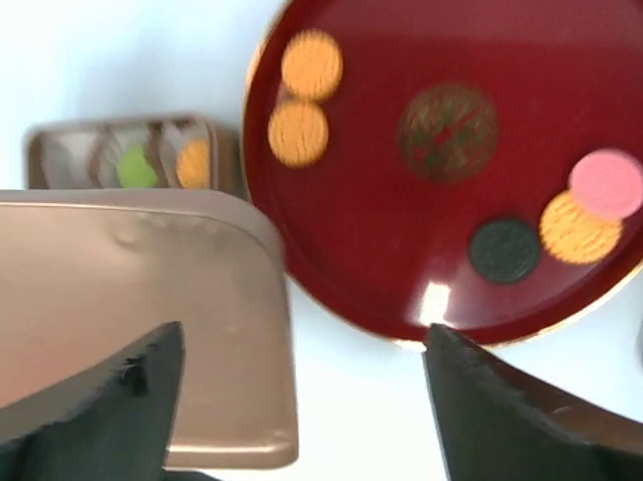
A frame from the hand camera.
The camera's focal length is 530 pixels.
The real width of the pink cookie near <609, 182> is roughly 5 cm.
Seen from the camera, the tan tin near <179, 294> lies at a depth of 18 cm.
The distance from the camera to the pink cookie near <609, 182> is 33 cm.
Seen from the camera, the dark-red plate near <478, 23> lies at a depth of 36 cm.
